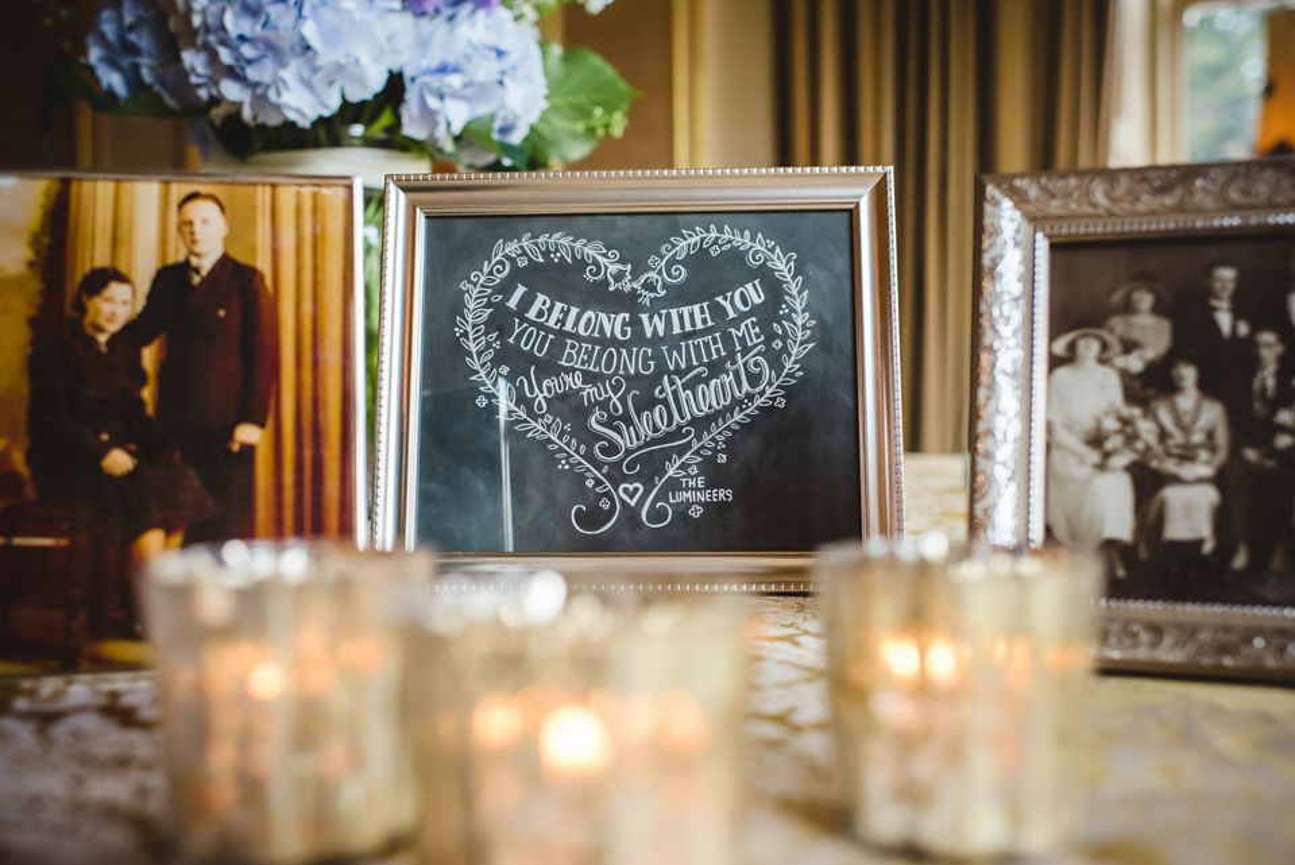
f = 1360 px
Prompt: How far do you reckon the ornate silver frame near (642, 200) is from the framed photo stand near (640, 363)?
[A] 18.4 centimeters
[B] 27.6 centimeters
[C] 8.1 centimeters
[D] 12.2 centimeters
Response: [C] 8.1 centimeters

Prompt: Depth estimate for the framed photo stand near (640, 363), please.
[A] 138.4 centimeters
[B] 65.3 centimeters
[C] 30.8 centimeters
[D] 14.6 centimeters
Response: [B] 65.3 centimeters

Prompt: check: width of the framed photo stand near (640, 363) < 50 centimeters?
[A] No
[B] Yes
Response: [B] Yes

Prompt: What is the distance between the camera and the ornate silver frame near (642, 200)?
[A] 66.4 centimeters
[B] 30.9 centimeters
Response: [A] 66.4 centimeters

